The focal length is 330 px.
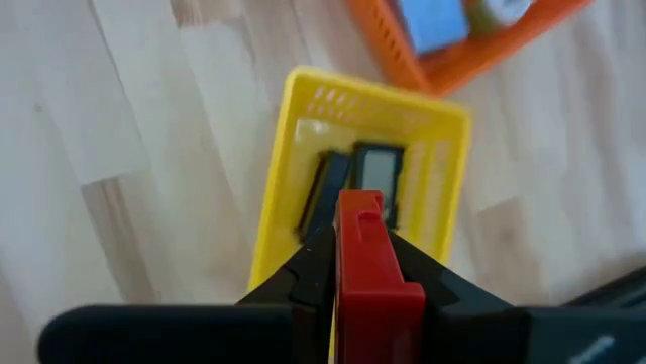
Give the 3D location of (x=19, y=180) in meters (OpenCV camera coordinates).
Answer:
(-0.183, -0.001, 0.196)

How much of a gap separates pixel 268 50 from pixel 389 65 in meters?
0.084

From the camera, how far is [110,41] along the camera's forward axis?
8.03 inches

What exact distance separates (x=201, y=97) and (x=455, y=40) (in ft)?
0.581

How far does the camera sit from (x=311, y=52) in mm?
232

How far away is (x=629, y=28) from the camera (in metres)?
0.293

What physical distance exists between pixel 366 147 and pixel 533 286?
0.198 m

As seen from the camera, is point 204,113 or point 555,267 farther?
point 555,267

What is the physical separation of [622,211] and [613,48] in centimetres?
14.8

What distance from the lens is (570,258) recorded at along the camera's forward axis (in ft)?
0.948

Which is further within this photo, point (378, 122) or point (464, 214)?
point (464, 214)

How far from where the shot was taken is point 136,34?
8.15 inches

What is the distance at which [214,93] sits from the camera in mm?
219

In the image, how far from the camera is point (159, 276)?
0.215m

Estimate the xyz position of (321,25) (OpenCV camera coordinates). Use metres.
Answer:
(-0.001, -0.112, 0.233)

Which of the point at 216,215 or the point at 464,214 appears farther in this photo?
the point at 464,214

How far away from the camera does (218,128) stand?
0.722 feet
